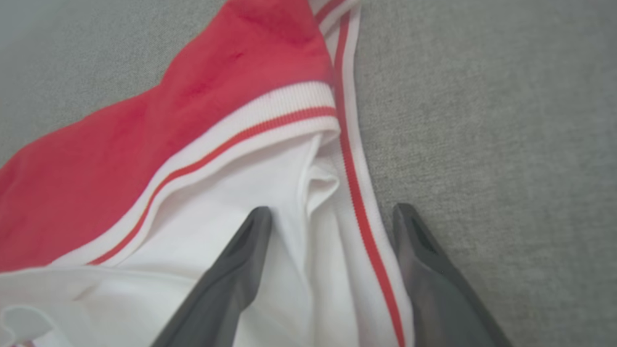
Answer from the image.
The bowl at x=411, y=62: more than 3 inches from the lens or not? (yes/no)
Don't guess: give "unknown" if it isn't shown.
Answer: unknown
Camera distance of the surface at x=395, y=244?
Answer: 3.6 inches or so.
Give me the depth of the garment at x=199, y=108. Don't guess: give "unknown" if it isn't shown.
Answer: 4.6 inches.
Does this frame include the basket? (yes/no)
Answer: No
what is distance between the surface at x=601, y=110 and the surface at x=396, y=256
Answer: Best guess: 2.7 inches.
